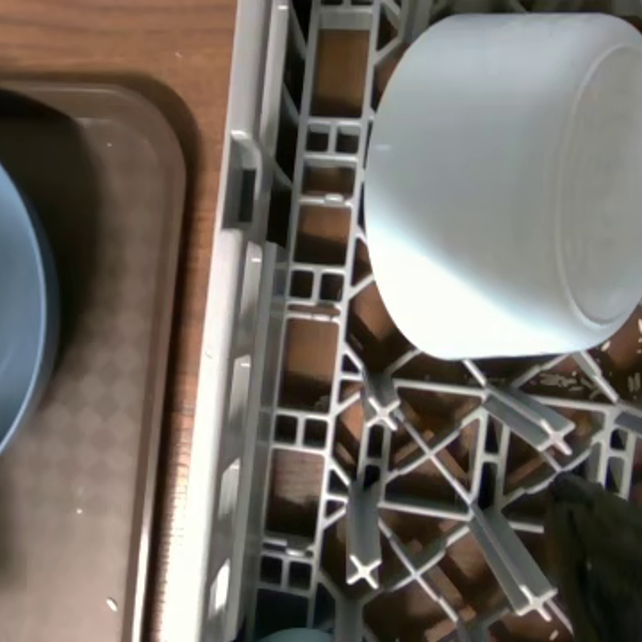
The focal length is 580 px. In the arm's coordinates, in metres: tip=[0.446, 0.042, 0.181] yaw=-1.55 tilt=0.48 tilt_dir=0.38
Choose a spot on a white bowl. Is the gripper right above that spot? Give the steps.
White bowl: at (523, 157)
Spot straight below the gripper: (319, 402)
Offset right in the picture ~ 0.061 m
Offset up in the picture ~ 0.080 m
Picture right, in the arm's axes = (cos(yaw), sin(yaw)) = (cos(-1.55), sin(-1.55)) = (0.021, -1.000)
Picture up, in the arm's axes = (-sin(yaw), cos(yaw)) = (1.000, 0.021)
Move = offset right * picture right + offset up * picture up = 0.061 * (0.021, -1.000) + 0.080 * (1.000, 0.021) = (0.081, -0.059) m
New position = tip + move = (0.446, 0.042) + (0.081, -0.059) = (0.527, -0.017) m
Length of the move = sqrt(0.081**2 + (-0.059)**2) = 0.100 m
Lined up (within 0.02 m)? 0.100 >= 0.02, so no
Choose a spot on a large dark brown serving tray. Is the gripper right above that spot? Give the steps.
Large dark brown serving tray: at (82, 143)
Spot straight below the gripper: (319, 402)
Offset right in the picture ~ -0.122 m
Offset up in the picture ~ 0.130 m
Picture right, in the arm's axes = (cos(yaw), sin(yaw)) = (cos(-1.55), sin(-1.55)) = (0.021, -1.000)
Picture up, in the arm's axes = (-sin(yaw), cos(yaw)) = (1.000, 0.021)
Move = offset right * picture right + offset up * picture up = -0.122 * (0.021, -1.000) + 0.130 * (1.000, 0.021) = (0.127, 0.125) m
New position = tip + move = (0.446, 0.042) + (0.127, 0.125) = (0.573, 0.167) m
Length of the move = sqrt(0.127**2 + 0.125**2) = 0.178 m
Lined up (within 0.02 m)? 0.178 >= 0.02, so no
